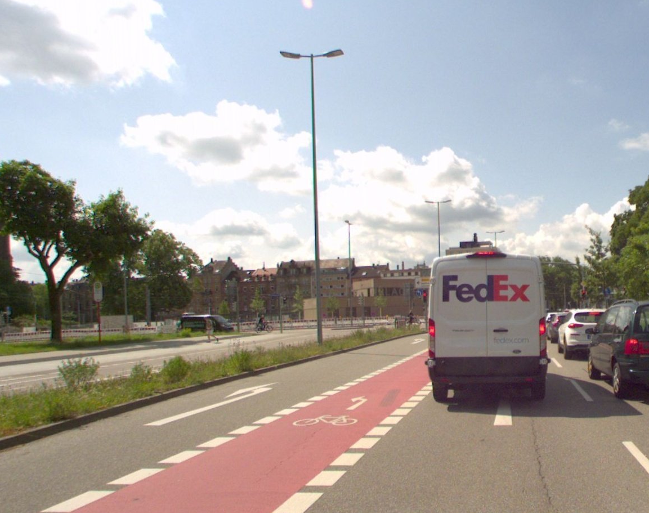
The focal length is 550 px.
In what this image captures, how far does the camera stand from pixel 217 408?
9.98 meters

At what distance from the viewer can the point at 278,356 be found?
1796 centimetres

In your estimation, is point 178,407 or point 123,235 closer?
point 178,407

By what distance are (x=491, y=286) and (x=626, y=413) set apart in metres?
2.86

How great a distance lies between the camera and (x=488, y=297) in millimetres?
8409

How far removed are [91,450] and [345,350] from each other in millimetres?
15918

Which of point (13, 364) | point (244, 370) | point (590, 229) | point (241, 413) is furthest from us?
point (590, 229)

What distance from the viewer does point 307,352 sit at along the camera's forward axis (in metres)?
19.6

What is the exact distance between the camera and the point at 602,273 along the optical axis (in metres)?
28.2

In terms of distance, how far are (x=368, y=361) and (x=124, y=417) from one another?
9642mm

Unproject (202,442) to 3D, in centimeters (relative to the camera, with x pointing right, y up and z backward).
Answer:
(-139, -226, -727)

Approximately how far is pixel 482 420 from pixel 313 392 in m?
4.50

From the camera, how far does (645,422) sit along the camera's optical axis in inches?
252

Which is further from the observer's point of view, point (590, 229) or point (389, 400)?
point (590, 229)

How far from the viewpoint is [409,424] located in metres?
7.46

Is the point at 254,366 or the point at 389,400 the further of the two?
the point at 254,366

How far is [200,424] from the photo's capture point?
8.48 meters

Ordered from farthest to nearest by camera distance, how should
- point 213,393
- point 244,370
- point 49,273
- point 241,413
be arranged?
point 49,273 → point 244,370 → point 213,393 → point 241,413

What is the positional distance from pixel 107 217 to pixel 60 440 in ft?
112

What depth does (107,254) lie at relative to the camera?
4036cm

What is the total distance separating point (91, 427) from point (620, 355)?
808 cm

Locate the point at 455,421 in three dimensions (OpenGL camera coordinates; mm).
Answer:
(1818, -2298, -7439)

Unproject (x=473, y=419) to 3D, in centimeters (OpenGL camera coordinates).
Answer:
(214, -234, -762)
